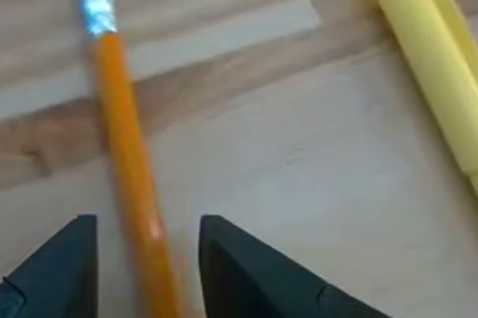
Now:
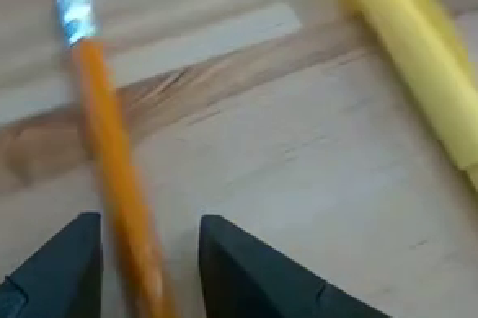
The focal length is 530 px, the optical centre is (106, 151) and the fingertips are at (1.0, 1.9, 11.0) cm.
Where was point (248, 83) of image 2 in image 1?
[265, 79]
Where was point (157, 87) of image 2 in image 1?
[175, 81]
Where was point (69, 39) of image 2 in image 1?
[89, 31]
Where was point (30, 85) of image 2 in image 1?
[50, 75]
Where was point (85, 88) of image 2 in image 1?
[102, 82]
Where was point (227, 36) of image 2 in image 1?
[246, 30]
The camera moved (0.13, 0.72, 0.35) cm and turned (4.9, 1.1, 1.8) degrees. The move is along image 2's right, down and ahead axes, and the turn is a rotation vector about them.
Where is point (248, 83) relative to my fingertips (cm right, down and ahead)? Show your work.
Same point in image 1: (265, 79)
Lens distortion: small
Corrected for the turn = (265, 79) rotated by (-4.9, -1.1, -1.8) degrees = (251, 120)
Parallax in y = 120 - 83 = 37 px
Pixels from centre = 120 - 151 = -31 px
Depth = (focal length * move down - pixels from centre * move ahead) / parallax = (530 * 0.72 - (-31) * 0.35) / 37 = (381.6 - (-10.85)) / 37 = 392.45 / 37 = 10.6 cm
Right of the camera = (x - centre x) * depth / focal length = (248 - 106) * 10.6 / 530 = 2.8 cm
Down from the camera = (y - centre y) * depth / focal length = (83 - 151) * 10.6 / 530 = -1.4 cm
From the fingertips = (right, down, depth) - fingertips = (2.8, -1.4, 10.6) - (1.0, 1.9, 11.0) = (1.8, -3.3, -0.4) cm
Would closing now pinch that exact spot? no
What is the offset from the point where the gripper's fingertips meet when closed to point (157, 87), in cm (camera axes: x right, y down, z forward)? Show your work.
Same point in image 1: (175, 81)
Lens distortion: small
Corrected for the turn = (175, 81) rotated by (-4.9, -1.1, -1.8) degrees = (163, 125)
Parallax in y = 125 - 87 = 38 px
Pixels from centre = 125 - 151 = -26 px
Depth = (focal length * move down - pixels from centre * move ahead) / parallax = (530 * 0.72 - (-26) * 0.35) / 38 = (381.6 - (-9.1)) / 38 = 390.7 / 38 = 10.3 cm
Right of the camera = (x - centre x) * depth / focal length = (157 - 106) * 10.3 / 530 = 1.0 cm
Down from the camera = (y - centre y) * depth / focal length = (87 - 151) * 10.3 / 530 = -1.2 cm
From the fingertips = (right, down, depth) - fingertips = (1.0, -1.2, 10.3) - (1.0, 1.9, 11.0) = (0.0, -3.1, -0.7) cm
Would closing now pinch that exact spot? no
